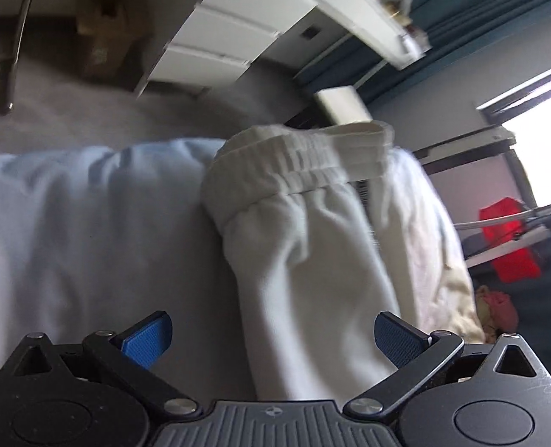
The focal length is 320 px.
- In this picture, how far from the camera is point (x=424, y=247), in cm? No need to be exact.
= 55
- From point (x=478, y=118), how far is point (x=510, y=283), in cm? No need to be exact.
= 93
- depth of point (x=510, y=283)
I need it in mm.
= 1289
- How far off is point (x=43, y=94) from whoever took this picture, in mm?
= 781
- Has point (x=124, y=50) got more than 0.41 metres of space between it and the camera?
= yes
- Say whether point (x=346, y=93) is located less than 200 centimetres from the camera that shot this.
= yes
